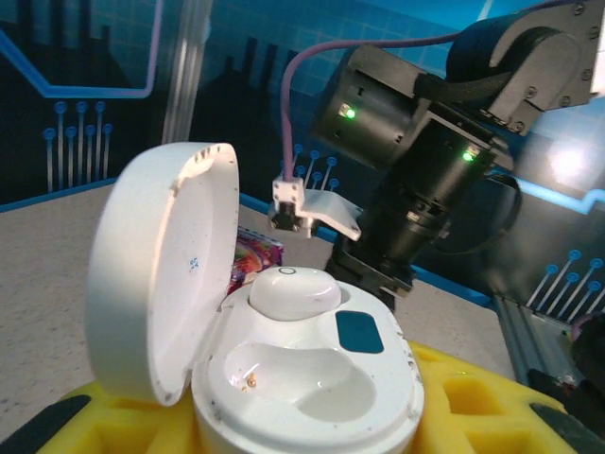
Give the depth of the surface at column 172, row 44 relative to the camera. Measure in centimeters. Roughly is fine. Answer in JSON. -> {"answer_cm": 71}
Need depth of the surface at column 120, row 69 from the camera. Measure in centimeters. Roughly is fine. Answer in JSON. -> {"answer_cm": 62}
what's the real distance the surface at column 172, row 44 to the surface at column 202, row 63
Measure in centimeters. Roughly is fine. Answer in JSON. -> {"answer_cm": 7}
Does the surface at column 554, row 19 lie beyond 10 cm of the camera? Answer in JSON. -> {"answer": true}
